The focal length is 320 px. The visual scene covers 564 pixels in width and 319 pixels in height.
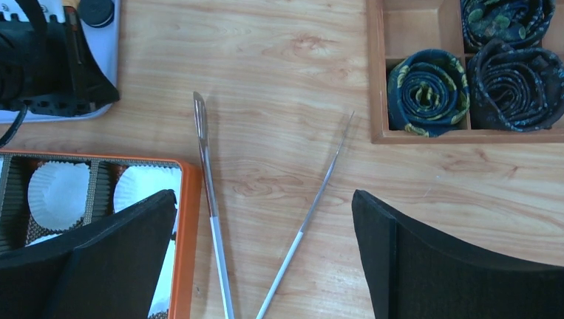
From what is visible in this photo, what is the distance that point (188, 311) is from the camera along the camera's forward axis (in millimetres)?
351

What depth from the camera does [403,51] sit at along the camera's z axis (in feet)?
1.28

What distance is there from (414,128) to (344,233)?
0.459 ft

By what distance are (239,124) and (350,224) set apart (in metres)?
0.18

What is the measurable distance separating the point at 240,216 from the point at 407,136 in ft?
0.68

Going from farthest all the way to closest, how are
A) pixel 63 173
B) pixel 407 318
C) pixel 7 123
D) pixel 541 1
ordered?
pixel 7 123 > pixel 63 173 > pixel 541 1 > pixel 407 318

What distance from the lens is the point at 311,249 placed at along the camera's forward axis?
1.202ft

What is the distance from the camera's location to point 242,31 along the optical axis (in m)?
0.41

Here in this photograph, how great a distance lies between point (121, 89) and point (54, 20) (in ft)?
0.43

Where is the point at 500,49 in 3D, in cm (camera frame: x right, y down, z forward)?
(21.9, -11.1, 31.9)

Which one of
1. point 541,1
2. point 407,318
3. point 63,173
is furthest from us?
point 63,173

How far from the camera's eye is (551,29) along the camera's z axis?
386 millimetres

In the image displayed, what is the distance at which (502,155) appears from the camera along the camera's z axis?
1.222ft

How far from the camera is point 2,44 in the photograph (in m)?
0.23

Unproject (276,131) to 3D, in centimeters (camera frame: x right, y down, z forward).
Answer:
(-0.6, -3.5, 38.6)

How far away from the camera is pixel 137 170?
1.205 ft

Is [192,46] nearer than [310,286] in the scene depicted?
No

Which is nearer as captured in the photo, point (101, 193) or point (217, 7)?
point (101, 193)

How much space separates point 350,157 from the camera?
379mm

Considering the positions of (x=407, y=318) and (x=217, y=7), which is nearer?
(x=407, y=318)

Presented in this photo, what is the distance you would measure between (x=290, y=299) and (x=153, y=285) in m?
0.27

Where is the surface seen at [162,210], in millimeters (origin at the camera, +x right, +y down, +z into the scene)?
(-50, 22, 133)

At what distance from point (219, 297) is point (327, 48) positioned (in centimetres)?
32.5
